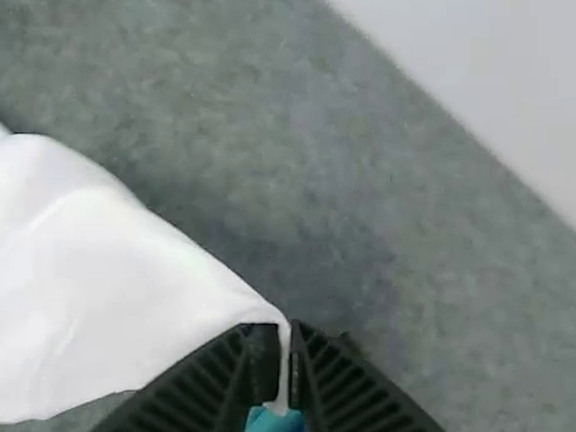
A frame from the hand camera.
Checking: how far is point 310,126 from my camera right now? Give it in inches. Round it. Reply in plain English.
17 inches or so.

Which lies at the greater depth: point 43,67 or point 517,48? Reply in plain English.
Point 517,48 is the more distant one.

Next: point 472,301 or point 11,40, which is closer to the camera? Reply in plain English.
Going with point 11,40.

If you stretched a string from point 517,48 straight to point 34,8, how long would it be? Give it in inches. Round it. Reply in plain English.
~13 inches

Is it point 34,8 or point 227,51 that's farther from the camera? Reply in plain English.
Point 227,51 is the farther one.

